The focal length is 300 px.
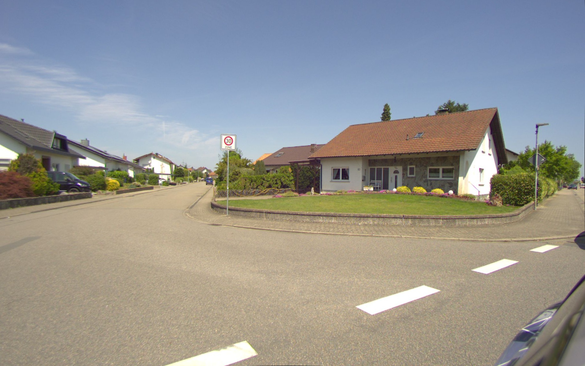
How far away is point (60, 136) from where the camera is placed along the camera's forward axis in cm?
3514

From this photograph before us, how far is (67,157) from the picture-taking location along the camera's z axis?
1518 inches

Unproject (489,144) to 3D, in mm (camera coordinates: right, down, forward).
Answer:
(17810, -3013, 26808)

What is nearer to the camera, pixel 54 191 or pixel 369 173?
pixel 54 191

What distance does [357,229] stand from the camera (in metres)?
9.17

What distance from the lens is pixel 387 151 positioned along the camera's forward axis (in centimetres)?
2472

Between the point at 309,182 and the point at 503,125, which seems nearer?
the point at 503,125

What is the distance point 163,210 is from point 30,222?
17.0 ft

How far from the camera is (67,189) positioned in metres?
23.8

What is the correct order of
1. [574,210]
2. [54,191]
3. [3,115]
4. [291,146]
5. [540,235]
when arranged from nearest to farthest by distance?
1. [540,235]
2. [574,210]
3. [54,191]
4. [3,115]
5. [291,146]

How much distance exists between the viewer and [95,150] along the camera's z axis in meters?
55.7

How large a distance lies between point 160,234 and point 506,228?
10883 mm

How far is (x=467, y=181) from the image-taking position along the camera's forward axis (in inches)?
878

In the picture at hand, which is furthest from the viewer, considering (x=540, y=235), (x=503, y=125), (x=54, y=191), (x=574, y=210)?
(x=503, y=125)

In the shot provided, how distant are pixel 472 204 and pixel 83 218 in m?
20.0

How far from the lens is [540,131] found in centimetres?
1687

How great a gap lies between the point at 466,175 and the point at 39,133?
41218mm

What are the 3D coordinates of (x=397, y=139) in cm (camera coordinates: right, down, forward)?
(948, -333, 2637)

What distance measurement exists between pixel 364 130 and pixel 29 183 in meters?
27.5

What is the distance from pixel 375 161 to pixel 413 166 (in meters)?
3.47

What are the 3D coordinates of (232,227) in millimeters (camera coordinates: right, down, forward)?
(-1814, 1510, 9837)

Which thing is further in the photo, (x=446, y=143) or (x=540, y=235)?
(x=446, y=143)

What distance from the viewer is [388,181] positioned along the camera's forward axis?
2682 cm
